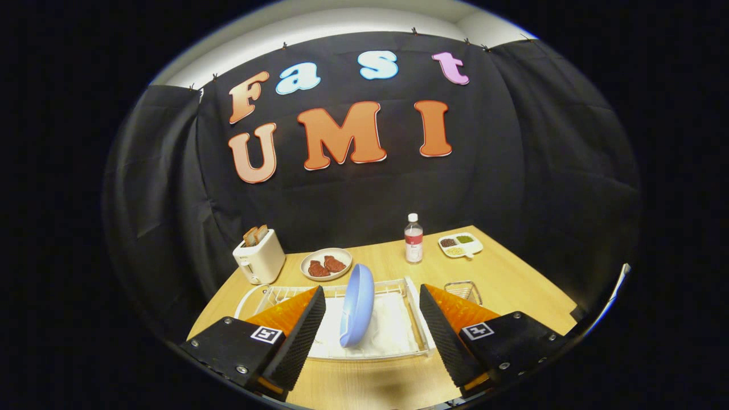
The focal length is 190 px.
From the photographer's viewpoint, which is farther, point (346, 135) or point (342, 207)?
point (342, 207)

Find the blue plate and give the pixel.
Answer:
(358, 304)

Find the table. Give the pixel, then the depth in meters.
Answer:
[512,285], 0.375 meters

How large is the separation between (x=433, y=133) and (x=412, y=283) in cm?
68.6

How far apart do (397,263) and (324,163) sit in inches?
21.10

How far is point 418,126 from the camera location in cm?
69.7

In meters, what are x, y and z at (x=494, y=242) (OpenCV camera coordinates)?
(0.517, 0.142, 0.636)

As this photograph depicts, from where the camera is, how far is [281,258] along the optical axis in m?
0.649

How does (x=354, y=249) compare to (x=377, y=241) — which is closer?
(x=354, y=249)

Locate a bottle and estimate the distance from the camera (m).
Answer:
(413, 238), 0.564 m

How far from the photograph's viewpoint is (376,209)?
0.815 m

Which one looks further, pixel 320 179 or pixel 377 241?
pixel 377 241

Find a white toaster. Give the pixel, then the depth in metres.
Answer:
(259,257), 0.492 metres

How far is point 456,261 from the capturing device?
22.79 inches

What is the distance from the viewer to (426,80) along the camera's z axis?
0.610 meters

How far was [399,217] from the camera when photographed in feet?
2.725

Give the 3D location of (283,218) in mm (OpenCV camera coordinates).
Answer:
(-404, 36, 814)

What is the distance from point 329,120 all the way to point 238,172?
1.674 feet

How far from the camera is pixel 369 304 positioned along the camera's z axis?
245mm

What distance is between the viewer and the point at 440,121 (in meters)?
0.687

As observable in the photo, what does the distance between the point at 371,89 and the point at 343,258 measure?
804mm

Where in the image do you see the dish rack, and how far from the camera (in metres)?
(410, 341), 0.288 metres

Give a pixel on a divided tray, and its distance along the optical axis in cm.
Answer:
(460, 245), 64.4 cm
